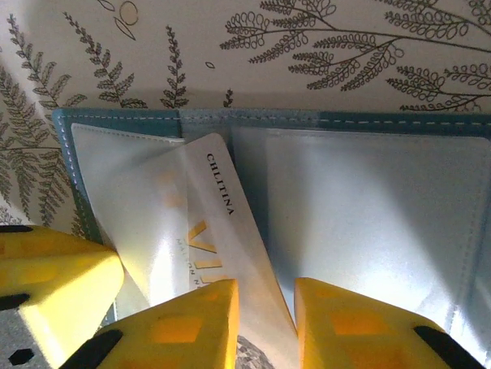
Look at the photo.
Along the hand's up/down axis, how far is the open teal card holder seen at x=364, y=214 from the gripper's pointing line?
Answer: up by 2.3cm
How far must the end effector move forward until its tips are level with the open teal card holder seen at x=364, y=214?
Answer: 0.7cm
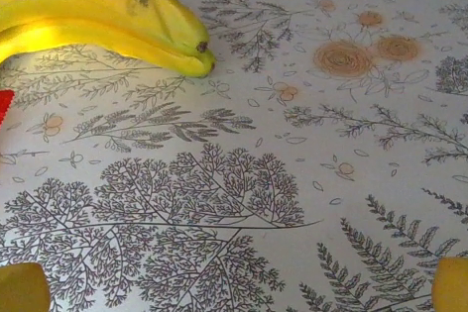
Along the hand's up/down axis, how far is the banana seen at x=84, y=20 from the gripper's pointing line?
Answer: up by 3.3cm
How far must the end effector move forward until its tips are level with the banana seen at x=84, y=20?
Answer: 18.8cm
